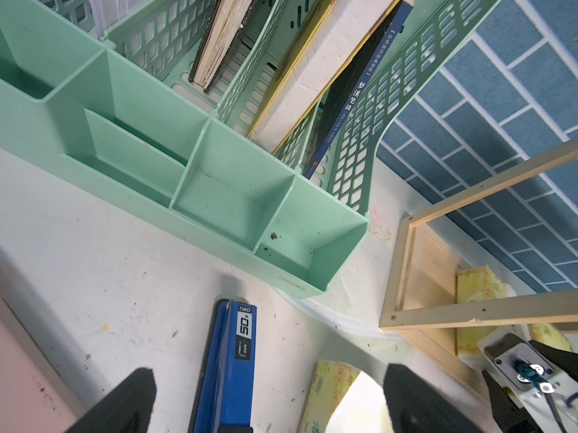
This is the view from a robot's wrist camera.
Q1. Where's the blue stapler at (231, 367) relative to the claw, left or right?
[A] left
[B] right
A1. A

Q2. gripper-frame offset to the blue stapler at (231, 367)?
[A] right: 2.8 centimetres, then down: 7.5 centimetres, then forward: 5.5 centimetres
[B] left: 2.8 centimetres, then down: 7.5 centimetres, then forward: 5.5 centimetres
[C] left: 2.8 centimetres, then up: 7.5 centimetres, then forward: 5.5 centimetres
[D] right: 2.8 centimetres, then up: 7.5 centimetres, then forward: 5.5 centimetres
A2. B

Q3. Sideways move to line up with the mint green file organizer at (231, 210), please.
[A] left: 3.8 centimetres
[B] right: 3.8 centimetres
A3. A

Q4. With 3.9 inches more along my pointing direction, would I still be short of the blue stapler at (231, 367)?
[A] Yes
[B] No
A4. B

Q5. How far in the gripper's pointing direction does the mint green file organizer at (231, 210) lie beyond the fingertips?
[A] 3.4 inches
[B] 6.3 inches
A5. B

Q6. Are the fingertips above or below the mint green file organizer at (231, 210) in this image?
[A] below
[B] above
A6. A

